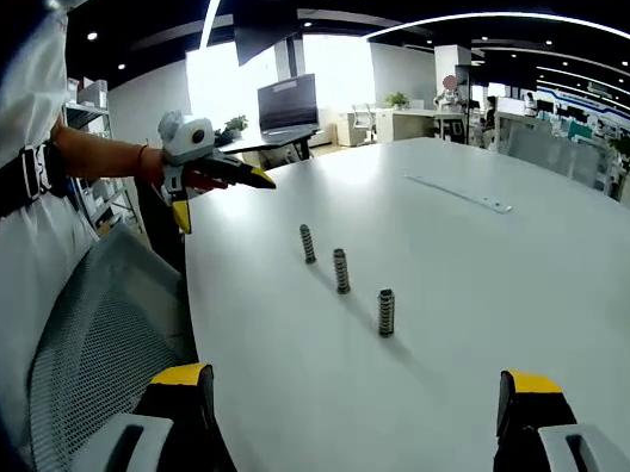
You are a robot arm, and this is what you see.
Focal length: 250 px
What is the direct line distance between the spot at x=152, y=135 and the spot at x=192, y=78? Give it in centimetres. 111.0 centimetres.
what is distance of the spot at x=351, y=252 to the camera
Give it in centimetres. 37.6 centimetres.
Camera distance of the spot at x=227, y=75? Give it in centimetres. 343.6 centimetres.
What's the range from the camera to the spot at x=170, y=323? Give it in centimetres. 29.8 centimetres.
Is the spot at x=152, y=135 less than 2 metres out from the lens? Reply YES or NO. NO.
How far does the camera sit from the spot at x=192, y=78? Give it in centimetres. 319.9 centimetres.
